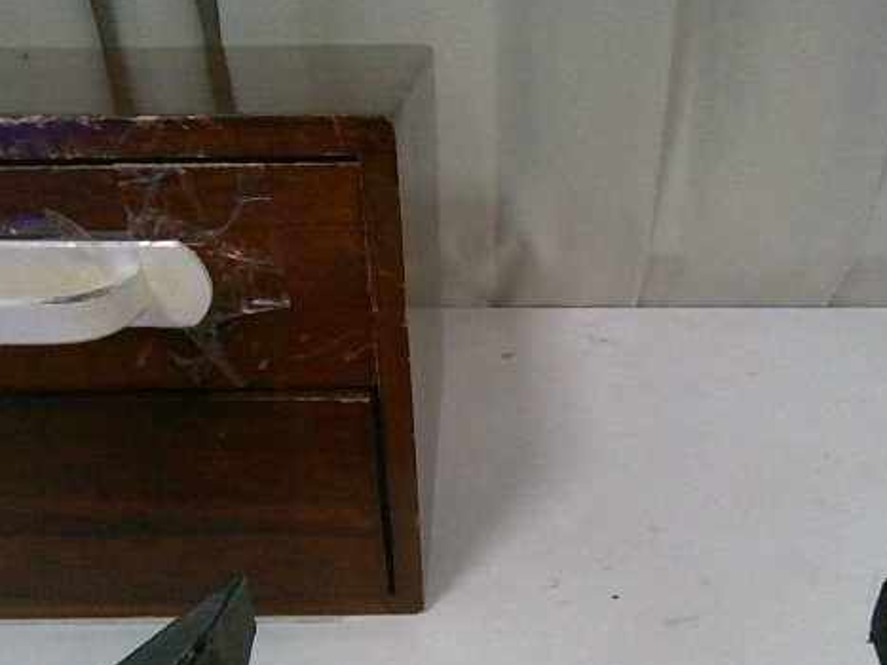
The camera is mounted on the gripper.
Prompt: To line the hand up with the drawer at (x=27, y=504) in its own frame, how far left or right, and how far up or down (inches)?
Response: left 7.6 inches / down 4.3 inches

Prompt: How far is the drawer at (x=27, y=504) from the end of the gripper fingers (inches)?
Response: 11.0 inches

